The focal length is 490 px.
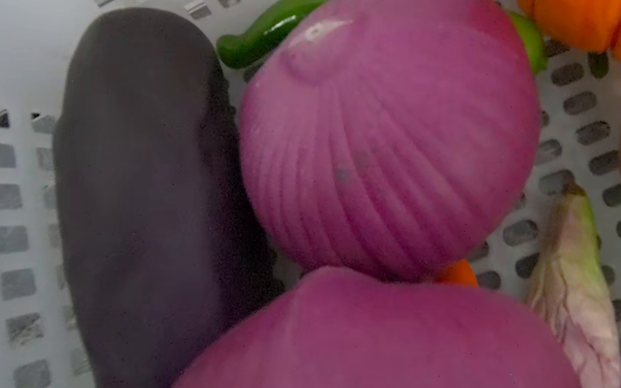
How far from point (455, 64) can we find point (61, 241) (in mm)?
116

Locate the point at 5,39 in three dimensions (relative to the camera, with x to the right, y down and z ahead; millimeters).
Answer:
(-81, -40, 140)

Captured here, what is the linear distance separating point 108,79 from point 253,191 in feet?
0.166

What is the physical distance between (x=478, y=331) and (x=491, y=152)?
0.038m

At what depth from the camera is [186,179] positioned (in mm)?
128

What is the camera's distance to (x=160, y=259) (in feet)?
0.411

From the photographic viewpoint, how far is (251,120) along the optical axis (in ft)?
0.378

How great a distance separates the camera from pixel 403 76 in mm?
95

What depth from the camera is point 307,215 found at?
107 mm

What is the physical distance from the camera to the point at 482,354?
2.82 inches

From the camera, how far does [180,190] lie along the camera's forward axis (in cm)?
12.8

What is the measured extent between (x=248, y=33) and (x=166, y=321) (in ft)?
0.276

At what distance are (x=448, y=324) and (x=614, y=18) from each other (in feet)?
0.259

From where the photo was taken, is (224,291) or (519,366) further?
(224,291)

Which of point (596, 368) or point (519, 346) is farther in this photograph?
point (596, 368)

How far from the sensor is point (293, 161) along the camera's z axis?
106mm

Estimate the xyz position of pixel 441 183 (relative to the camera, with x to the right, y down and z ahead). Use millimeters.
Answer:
(27, -2, 98)

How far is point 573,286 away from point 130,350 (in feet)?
0.362

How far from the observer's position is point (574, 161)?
14.2cm

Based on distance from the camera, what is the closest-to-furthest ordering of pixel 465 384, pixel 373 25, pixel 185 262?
1. pixel 465 384
2. pixel 373 25
3. pixel 185 262

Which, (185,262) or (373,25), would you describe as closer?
(373,25)

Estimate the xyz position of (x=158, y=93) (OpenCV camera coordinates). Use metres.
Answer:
(-0.039, -0.025, 0.132)

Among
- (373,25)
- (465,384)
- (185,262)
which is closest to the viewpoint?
(465,384)
